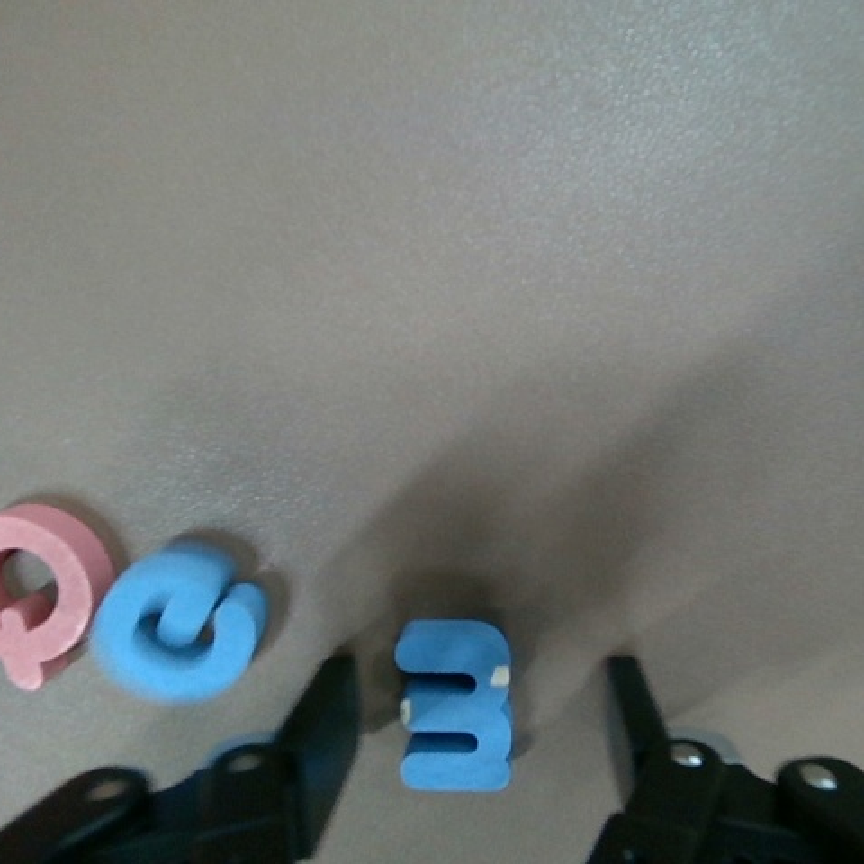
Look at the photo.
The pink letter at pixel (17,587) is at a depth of 151 mm.
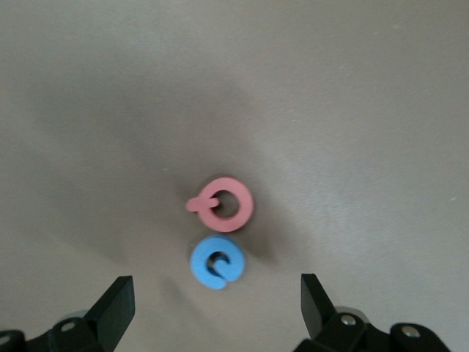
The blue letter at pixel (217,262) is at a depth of 172 mm.
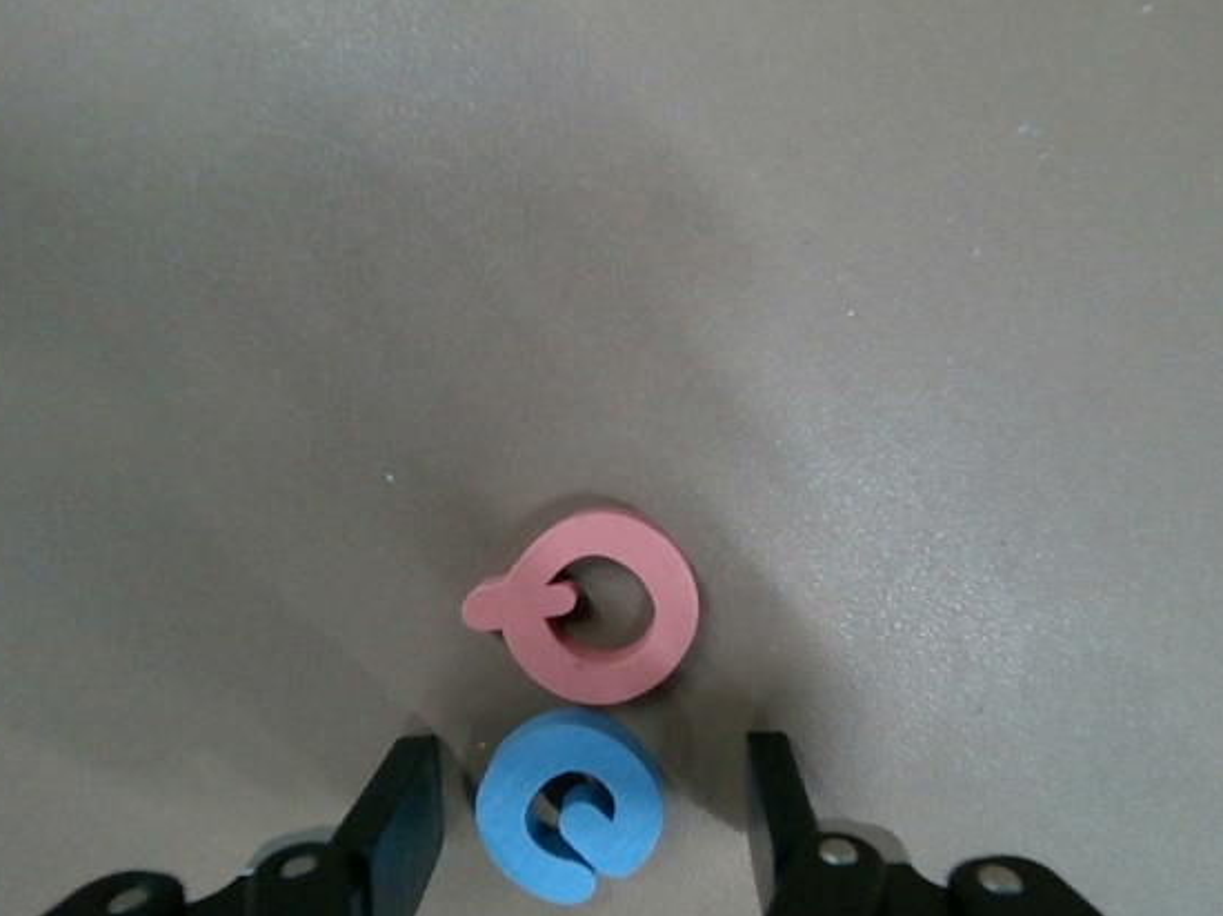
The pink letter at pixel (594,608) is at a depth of 150 mm.
